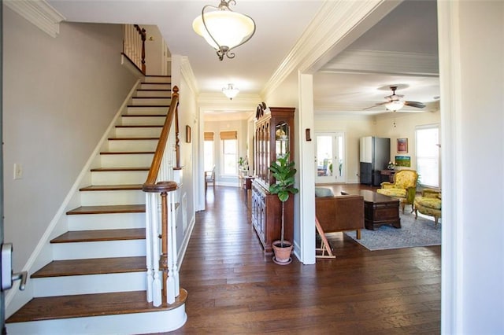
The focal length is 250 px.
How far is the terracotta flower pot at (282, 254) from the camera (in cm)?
322.7
